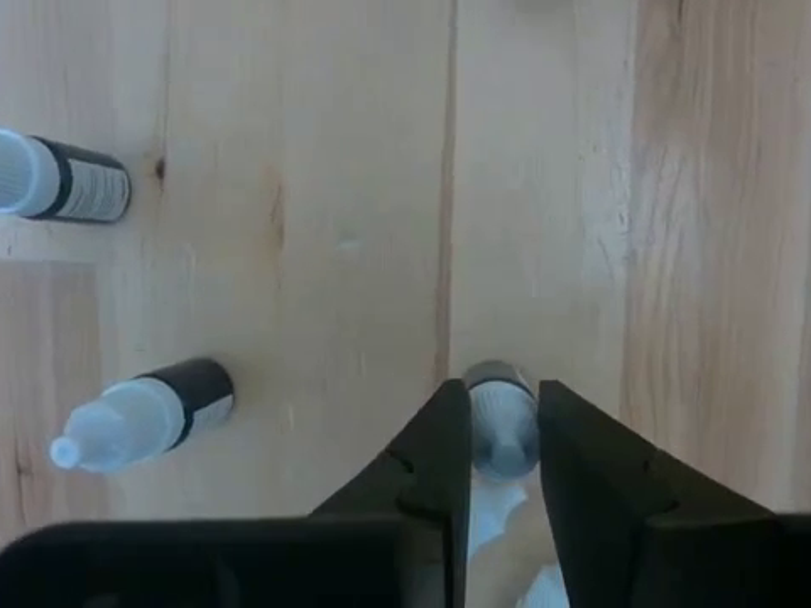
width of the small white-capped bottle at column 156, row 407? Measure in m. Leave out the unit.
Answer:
0.017
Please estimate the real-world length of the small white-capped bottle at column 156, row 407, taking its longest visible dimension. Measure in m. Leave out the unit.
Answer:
0.043
